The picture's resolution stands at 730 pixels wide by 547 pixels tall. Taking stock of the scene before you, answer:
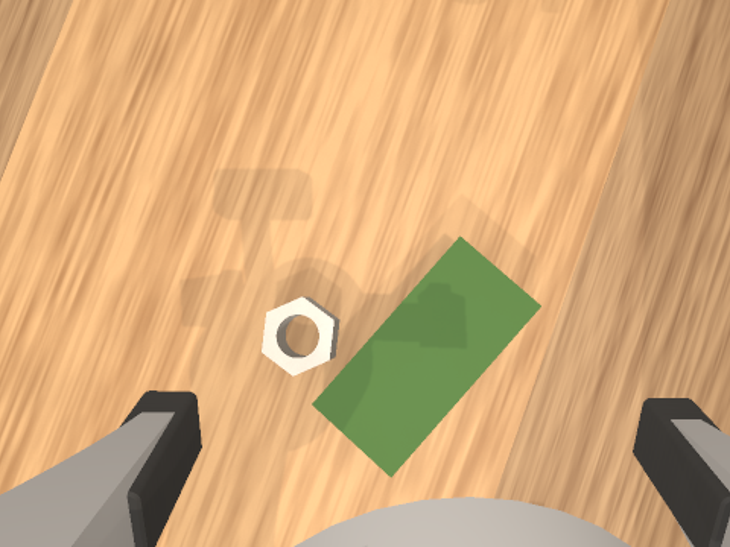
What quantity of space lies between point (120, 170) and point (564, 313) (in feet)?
0.925

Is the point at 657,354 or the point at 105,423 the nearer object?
the point at 657,354

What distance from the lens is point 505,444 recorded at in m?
0.320

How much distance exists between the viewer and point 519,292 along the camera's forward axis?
294 millimetres

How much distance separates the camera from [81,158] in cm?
36.1

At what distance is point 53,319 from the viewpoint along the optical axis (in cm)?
35.6

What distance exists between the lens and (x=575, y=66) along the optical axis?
33.0 cm

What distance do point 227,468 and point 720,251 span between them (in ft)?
1.028

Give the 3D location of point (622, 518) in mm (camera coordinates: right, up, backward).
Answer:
(146, -139, -313)

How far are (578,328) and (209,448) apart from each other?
8.96 inches

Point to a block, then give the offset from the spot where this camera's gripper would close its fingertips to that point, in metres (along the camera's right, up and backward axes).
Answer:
(426, 356), offset (0.021, -0.013, -0.182)

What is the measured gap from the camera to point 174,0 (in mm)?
361

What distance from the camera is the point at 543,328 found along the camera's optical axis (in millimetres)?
322

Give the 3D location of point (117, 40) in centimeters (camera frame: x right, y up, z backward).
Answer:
(-15.4, 14.6, -36.4)

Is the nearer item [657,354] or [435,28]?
[657,354]

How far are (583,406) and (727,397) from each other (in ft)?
0.266

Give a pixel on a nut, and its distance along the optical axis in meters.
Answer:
(279,335), 0.324 meters

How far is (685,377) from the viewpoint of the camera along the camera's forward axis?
314 millimetres
